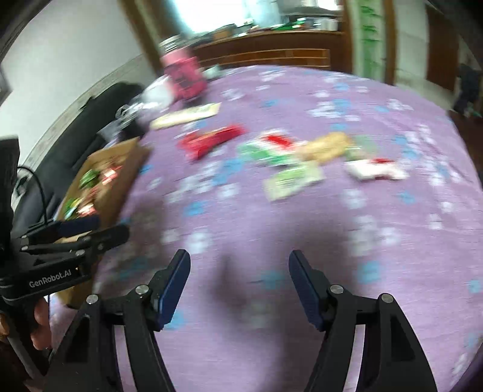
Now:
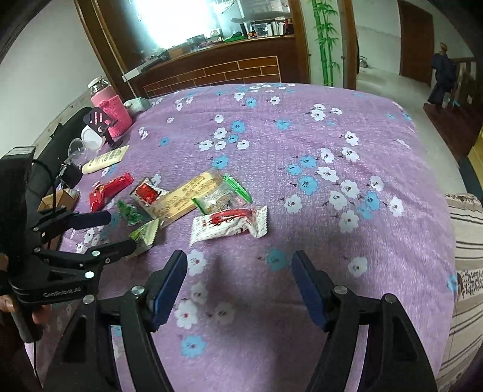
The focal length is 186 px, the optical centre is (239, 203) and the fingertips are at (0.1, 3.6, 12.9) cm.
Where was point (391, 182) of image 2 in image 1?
[451, 162]
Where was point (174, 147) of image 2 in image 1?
[282, 109]
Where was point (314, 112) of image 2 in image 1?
[393, 104]
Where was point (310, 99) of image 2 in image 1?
[386, 94]
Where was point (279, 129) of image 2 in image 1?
[375, 112]
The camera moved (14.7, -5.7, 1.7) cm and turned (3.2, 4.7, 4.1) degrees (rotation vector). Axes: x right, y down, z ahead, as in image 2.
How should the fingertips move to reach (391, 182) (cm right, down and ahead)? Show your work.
In image 1: (451, 162)
Lens distortion: too large to triangulate
Estimated depth ~ 14.0 cm
Right of the camera ~ 15.2 cm
Down from the camera ~ -2.0 cm
Offset = (right, down, depth) - fingertips = (15.2, -2.0, 14.0) - (0.1, 3.6, 12.9) = (15.1, -5.6, 1.1) cm
Is that point where the fingertips would close? no
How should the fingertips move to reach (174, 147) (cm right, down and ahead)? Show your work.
In image 1: (282, 109)
Lens distortion: too large to triangulate
Estimated depth ~ 27.8 cm
Right of the camera ~ -10.6 cm
Down from the camera ~ -9.1 cm
Offset = (right, down, depth) - fingertips = (-10.6, -9.1, 27.8) - (0.1, 3.6, 12.9) = (-10.7, -12.7, 14.9) cm
Is that point where the fingertips would close? no
